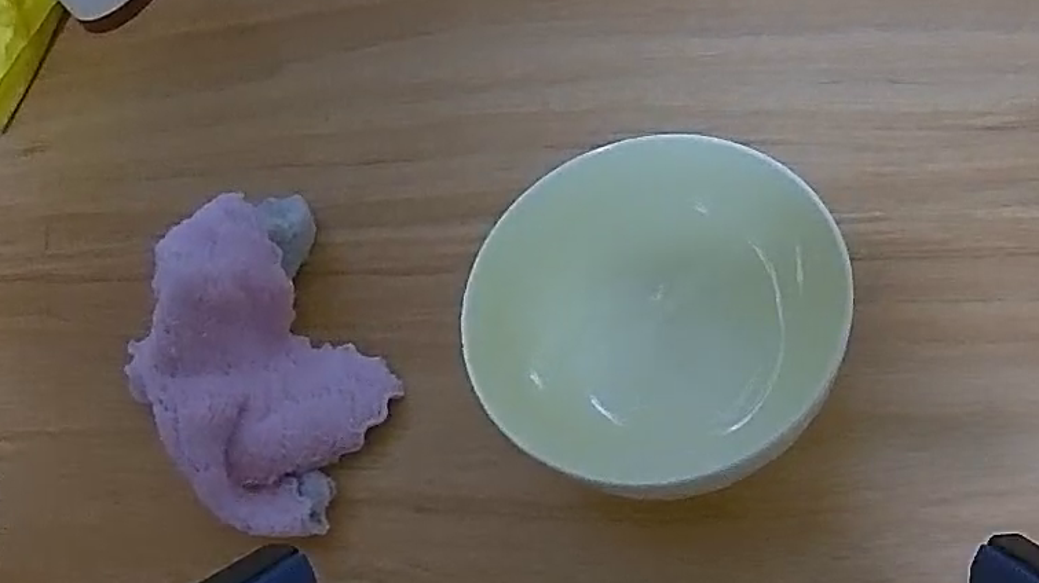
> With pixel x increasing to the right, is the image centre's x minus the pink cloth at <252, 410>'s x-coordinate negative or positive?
positive
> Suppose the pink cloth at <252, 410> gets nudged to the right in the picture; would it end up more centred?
yes
